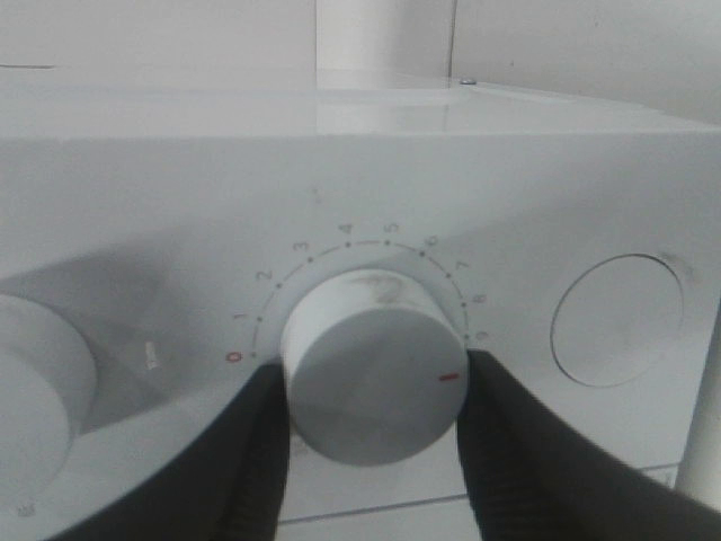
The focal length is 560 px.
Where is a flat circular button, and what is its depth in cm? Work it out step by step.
Position in the image: (615, 320)
Endpoints: (562, 369), (670, 270)
Size in the image = √((670 − 562)² + (369 − 270)²) = 147 px
Actual size ≈ 3.4 cm
Distance = focal length × actual size / size in the image = 560 × 3.4 / 147 = 13.0 cm
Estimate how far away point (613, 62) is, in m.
0.20
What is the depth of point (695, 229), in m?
0.13
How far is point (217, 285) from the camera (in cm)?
11.0
